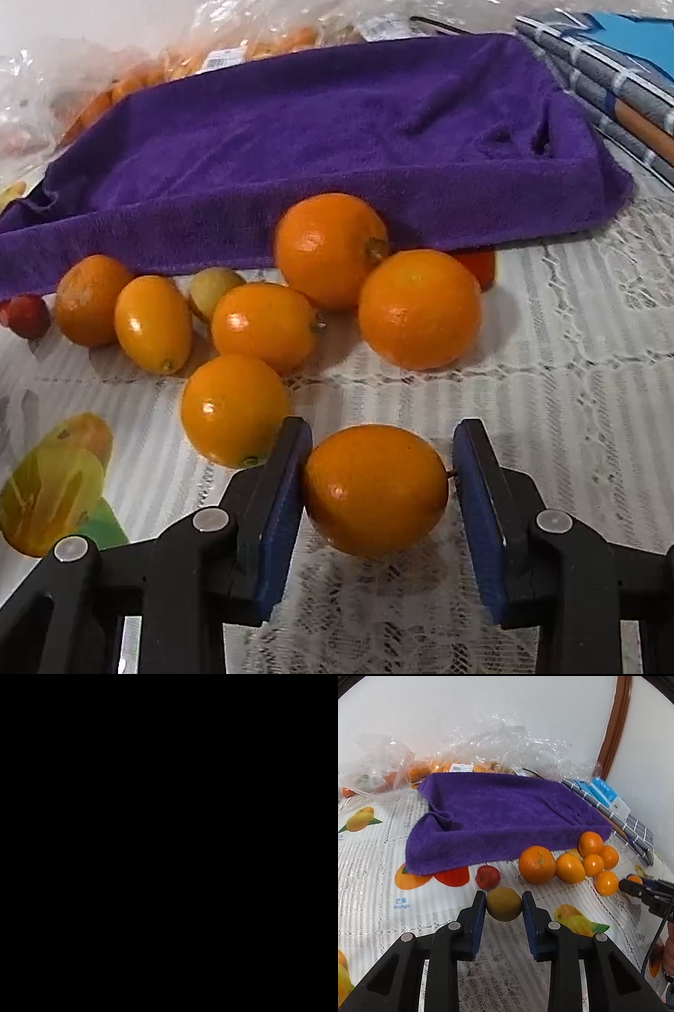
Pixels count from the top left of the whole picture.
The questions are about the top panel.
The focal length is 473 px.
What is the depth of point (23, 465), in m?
0.14
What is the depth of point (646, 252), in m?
0.18
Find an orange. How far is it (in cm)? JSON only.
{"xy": [375, 490], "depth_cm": 9.4}
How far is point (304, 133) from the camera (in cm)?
28.5
